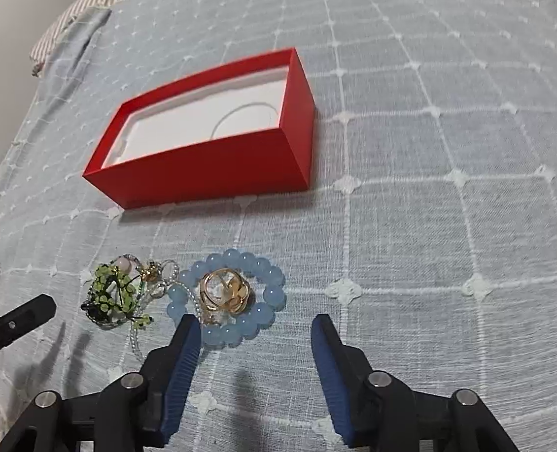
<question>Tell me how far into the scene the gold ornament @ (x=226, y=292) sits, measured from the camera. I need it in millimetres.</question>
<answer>172 mm</answer>
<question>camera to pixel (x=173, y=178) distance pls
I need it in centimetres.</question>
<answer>20.7 cm</answer>
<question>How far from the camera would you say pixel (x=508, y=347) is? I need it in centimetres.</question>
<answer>10.6 cm</answer>
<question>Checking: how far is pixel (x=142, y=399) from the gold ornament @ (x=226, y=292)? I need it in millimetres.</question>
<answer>107 mm</answer>
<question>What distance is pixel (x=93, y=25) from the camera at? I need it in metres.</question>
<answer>0.668 m</answer>
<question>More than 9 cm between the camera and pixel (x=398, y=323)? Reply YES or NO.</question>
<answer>YES</answer>
